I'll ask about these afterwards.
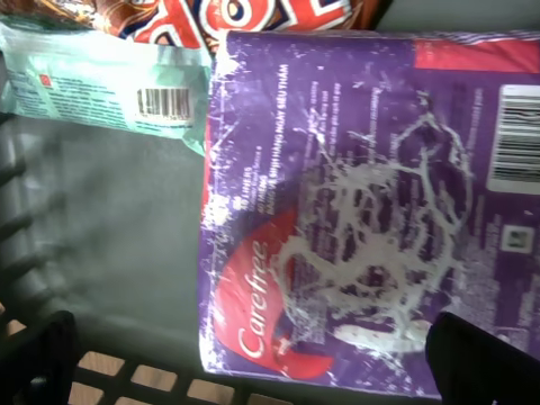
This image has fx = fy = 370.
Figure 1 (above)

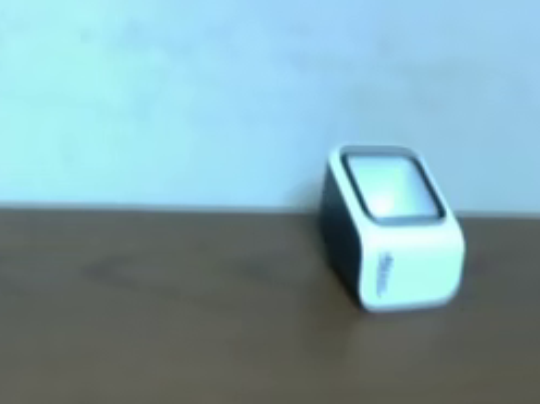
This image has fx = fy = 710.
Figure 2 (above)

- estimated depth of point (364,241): 49.6 cm
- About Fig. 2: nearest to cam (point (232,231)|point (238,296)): point (238,296)
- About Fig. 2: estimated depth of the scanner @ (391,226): 50.6 cm
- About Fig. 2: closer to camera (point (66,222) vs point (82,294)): point (82,294)
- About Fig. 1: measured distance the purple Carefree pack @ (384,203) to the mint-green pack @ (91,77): 13.2 cm
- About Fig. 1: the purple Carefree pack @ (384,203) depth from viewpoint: 12.7 cm
